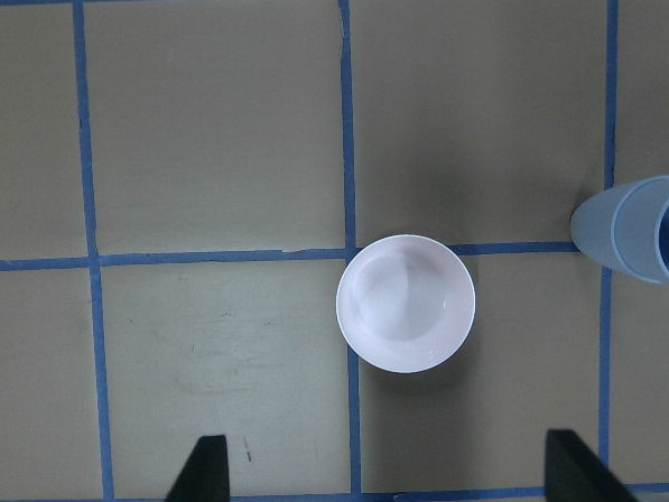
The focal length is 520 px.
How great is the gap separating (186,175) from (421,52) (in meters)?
0.239

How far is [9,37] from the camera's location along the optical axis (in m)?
0.471

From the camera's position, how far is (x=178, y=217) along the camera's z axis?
48.8 cm

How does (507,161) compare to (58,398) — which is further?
(58,398)

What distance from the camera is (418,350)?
0.477 m

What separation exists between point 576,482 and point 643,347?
0.445 m

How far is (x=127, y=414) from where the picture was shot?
509 mm

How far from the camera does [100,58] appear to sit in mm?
472

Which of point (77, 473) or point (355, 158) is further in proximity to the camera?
point (77, 473)

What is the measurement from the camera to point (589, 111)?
0.467 metres

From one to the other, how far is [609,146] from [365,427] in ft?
1.138

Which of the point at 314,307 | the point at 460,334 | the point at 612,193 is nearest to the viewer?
the point at 612,193

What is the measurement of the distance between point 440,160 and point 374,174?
61mm

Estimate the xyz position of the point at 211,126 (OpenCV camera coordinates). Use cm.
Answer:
(-11.1, -11.3, 47.7)

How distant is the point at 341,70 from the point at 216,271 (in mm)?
216

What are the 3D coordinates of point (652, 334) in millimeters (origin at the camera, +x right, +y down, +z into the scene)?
(303, 80, 490)

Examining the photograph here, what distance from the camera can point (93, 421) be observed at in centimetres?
51.1

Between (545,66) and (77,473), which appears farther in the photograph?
(77,473)

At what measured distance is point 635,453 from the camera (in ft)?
1.653

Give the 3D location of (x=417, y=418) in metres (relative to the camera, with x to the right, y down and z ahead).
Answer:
(0.080, 0.162, 0.504)

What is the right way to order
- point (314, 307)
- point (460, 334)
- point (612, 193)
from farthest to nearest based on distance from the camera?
point (314, 307) > point (460, 334) > point (612, 193)

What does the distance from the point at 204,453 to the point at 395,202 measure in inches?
14.74

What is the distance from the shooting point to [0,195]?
489mm
